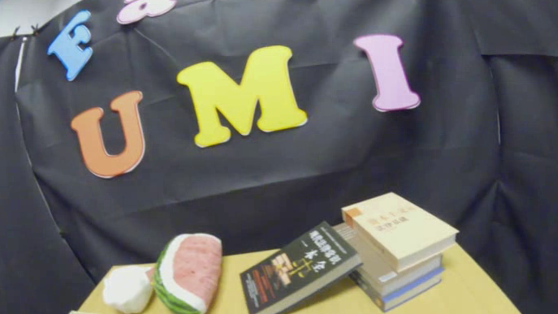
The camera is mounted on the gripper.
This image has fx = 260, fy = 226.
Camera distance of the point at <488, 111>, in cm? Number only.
72.4
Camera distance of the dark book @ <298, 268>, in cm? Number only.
49.3
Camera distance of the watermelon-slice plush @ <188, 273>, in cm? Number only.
50.2
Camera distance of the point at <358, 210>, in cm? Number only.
61.8
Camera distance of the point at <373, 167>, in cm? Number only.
78.9
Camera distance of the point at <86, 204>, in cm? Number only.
82.3
